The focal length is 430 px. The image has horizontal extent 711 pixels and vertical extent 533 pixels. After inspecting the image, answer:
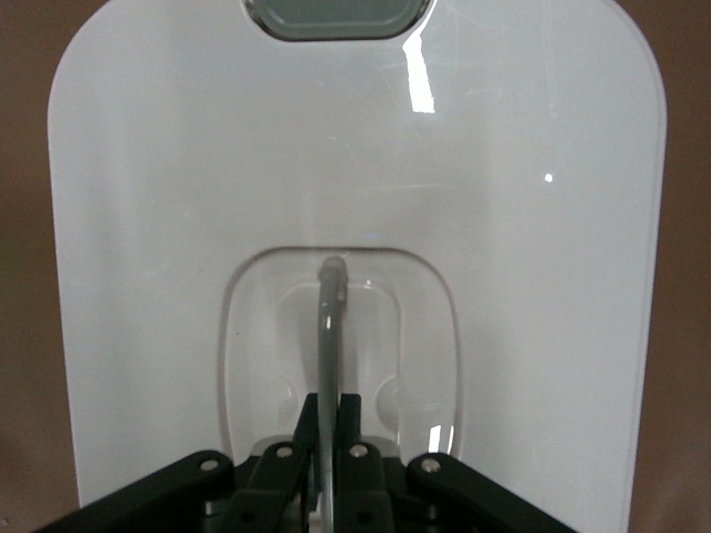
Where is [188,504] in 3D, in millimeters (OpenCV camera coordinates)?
(-41, 55, 101)

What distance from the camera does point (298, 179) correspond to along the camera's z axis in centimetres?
15.4

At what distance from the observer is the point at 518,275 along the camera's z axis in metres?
0.15

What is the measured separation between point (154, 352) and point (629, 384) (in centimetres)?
18.3

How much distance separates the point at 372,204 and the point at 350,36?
56 millimetres

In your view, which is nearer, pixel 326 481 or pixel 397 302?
pixel 326 481

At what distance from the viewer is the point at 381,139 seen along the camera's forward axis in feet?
0.49

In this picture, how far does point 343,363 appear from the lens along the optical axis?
16.7 centimetres

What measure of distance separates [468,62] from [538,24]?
0.081 feet

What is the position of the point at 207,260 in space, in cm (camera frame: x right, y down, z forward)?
(-5.7, -0.4, 16.2)

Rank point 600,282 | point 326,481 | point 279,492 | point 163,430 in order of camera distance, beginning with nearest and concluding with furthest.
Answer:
point 279,492, point 326,481, point 600,282, point 163,430

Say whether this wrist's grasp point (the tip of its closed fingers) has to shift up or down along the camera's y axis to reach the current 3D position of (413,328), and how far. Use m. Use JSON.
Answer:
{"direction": "up", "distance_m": 0.041}

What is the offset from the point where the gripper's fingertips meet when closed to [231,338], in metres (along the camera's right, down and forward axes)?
(-0.040, -0.036, 0.005)

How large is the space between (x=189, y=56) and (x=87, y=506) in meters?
0.14

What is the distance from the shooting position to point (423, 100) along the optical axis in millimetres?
145

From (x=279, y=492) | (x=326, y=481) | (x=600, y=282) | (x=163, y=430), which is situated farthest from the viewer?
(x=163, y=430)

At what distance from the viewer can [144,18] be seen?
5.70 inches

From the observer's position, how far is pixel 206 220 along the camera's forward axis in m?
0.16

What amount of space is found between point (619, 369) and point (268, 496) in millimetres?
135

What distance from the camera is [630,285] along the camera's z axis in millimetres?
153

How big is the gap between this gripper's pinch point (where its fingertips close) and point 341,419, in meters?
0.03

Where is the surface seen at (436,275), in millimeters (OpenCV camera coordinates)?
(28, 2, 158)

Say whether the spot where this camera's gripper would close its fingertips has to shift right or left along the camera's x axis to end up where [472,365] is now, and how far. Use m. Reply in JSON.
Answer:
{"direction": "right", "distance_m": 0.053}

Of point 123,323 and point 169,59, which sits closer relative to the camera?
point 169,59

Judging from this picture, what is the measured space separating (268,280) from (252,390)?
0.152ft

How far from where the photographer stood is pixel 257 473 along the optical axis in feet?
0.35
